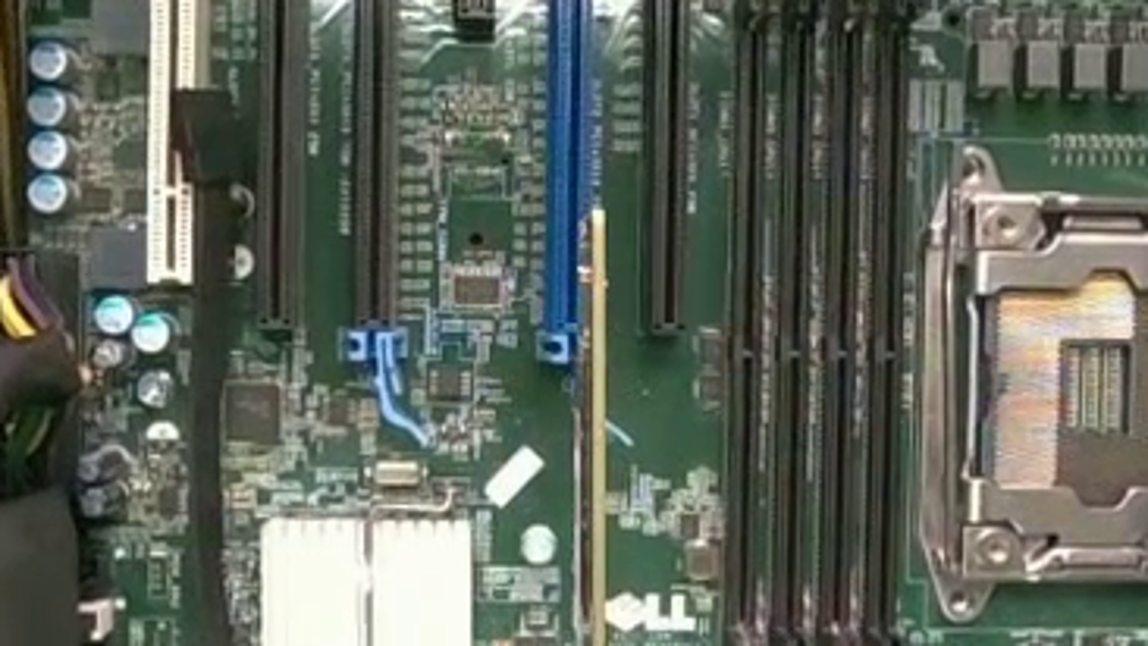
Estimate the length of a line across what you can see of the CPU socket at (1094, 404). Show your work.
Physical span ≈ 8.2 cm
Endpoints: (1094, 199), (1094, 581)
Apparent span = 581 − 199 = 382 px
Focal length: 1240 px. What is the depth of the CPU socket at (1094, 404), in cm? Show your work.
Distance = focal length × physical span ÷ apparent span = 1240 × 8.2 ÷ 382 = 26.6 cm
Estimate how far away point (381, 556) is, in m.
0.258
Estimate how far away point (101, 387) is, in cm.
26.3
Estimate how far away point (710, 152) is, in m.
0.266
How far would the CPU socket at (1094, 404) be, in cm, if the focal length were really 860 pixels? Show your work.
Distance = focal length × physical span ÷ apparent span = 860 × 8.2 ÷ 382 = 18.5 cm
